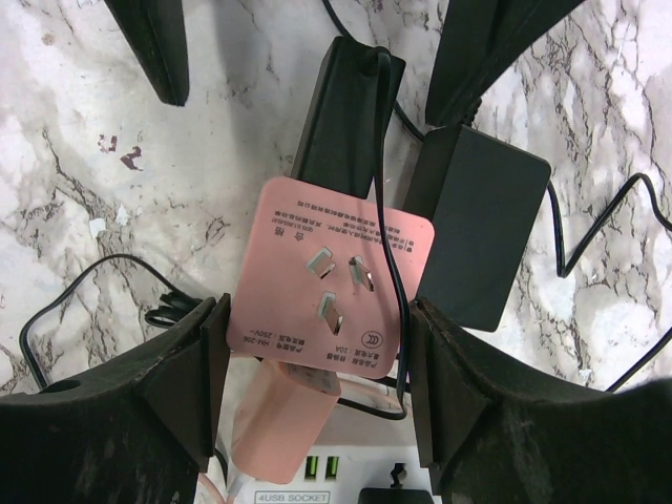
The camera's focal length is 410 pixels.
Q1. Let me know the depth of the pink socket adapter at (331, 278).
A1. roughly 14 centimetres

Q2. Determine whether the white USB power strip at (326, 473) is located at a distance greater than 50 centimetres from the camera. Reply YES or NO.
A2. NO

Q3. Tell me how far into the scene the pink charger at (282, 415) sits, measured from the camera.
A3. roughly 15 centimetres

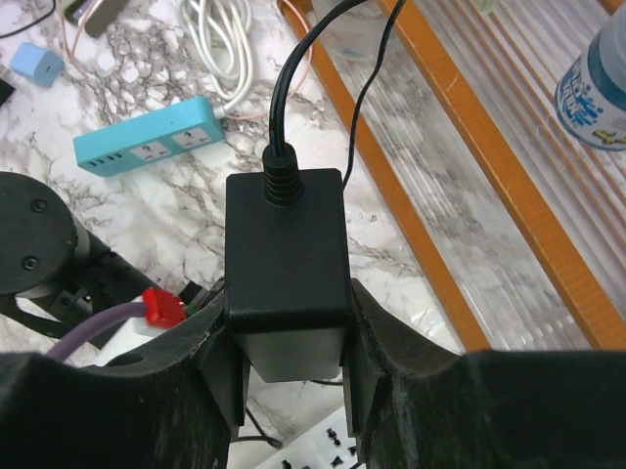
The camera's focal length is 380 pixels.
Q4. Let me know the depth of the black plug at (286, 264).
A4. roughly 9 centimetres

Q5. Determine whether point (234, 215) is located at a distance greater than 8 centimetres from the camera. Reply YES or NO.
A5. YES

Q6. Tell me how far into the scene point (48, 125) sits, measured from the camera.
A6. roughly 48 centimetres

